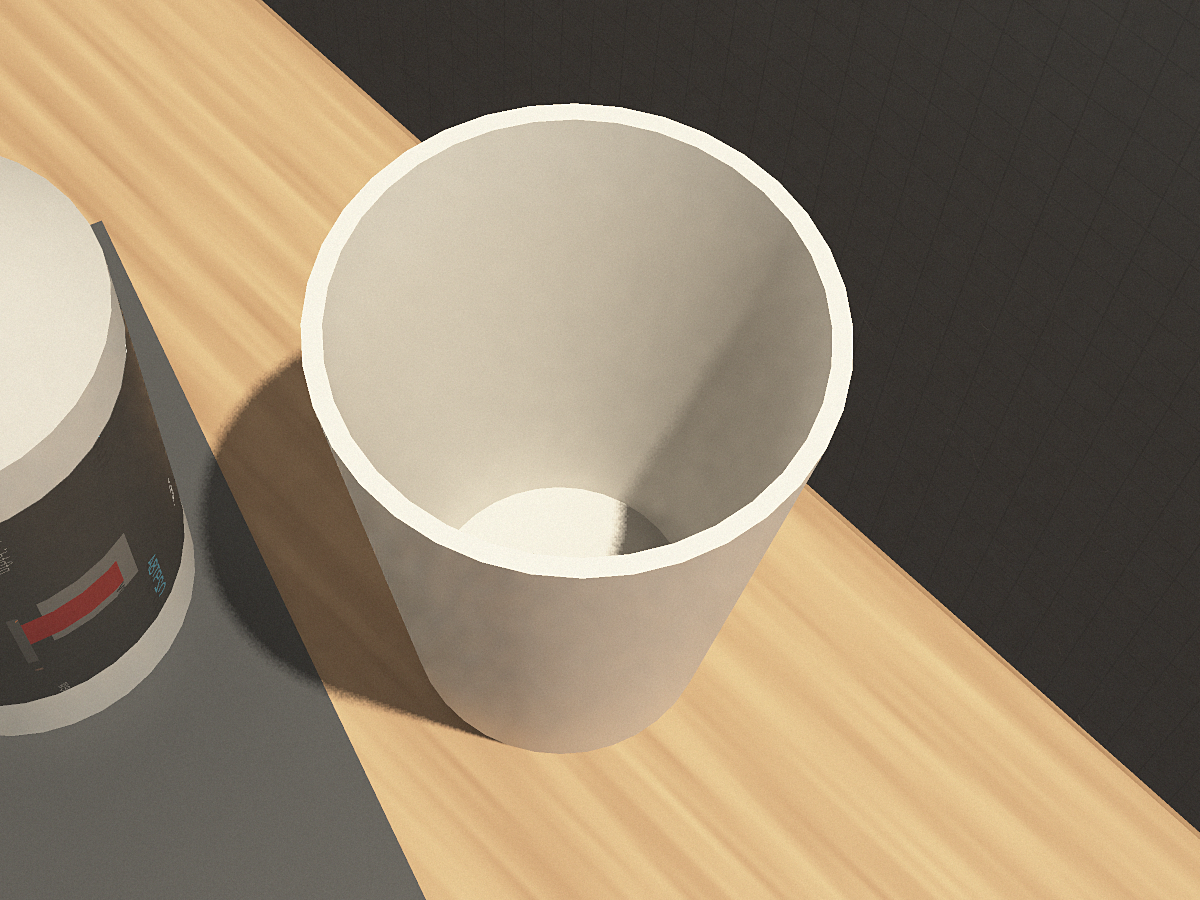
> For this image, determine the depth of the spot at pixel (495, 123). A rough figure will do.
about 12 inches
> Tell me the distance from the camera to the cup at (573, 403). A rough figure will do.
about 14 inches
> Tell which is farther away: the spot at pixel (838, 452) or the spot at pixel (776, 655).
the spot at pixel (838, 452)
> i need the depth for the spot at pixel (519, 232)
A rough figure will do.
about 13 inches
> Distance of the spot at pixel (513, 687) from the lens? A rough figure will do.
about 13 inches
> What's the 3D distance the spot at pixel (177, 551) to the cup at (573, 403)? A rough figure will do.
about 3 inches
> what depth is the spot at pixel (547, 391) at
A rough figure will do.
about 14 inches
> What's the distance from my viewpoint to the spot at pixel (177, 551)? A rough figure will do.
about 14 inches
